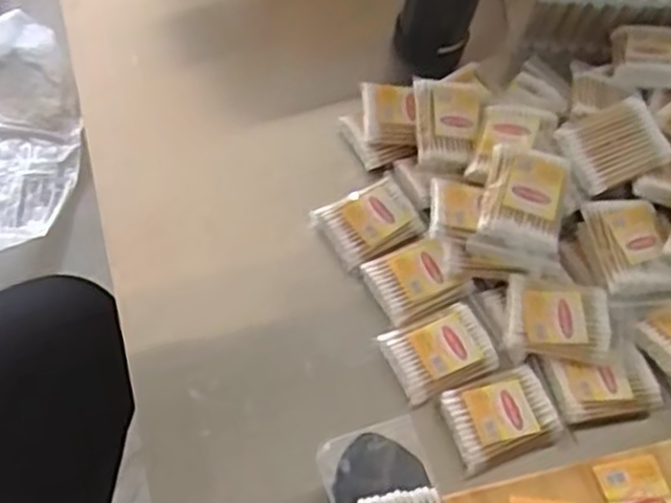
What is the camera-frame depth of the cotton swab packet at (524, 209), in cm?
57.8
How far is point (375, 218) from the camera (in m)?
0.615
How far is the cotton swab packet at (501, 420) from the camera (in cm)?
54.8
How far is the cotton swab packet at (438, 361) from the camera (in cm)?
57.0
